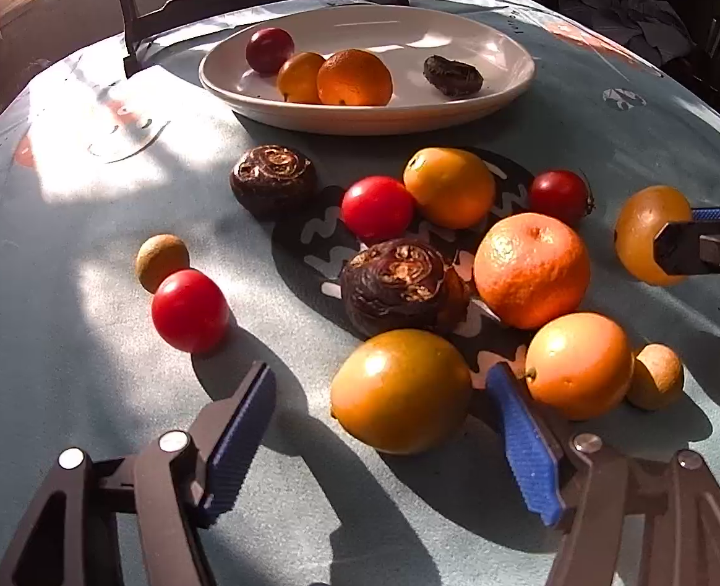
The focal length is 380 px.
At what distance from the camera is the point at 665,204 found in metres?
0.102

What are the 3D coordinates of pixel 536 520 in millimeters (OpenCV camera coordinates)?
(58, 78, 102)

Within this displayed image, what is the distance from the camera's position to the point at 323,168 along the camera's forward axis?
20.0 cm

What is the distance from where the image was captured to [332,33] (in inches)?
12.22

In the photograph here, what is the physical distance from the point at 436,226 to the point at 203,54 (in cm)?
31.0

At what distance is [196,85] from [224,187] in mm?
156

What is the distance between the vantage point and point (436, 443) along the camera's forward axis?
0.104 metres

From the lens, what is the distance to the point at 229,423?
0.083 m

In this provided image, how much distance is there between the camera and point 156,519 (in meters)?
0.052

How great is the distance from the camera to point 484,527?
0.103 m

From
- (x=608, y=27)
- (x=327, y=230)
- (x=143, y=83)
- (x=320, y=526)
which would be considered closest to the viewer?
(x=320, y=526)

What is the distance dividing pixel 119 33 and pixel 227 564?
45.86 inches

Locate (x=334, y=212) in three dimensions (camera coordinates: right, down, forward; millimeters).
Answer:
(-13, -39, 180)

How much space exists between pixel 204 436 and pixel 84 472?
1.25 inches

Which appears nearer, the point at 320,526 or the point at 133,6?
the point at 320,526

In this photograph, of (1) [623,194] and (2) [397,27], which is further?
(2) [397,27]

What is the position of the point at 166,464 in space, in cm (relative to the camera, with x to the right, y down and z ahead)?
(-4.1, 3.6, 6.7)

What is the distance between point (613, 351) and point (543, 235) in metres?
0.050

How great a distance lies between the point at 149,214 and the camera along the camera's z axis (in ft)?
0.605

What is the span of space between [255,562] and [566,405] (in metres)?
0.112

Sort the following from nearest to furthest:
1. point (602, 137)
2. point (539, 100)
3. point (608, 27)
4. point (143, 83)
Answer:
1. point (602, 137)
2. point (539, 100)
3. point (143, 83)
4. point (608, 27)

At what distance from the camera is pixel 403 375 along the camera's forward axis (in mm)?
99

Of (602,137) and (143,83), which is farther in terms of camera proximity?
(143,83)
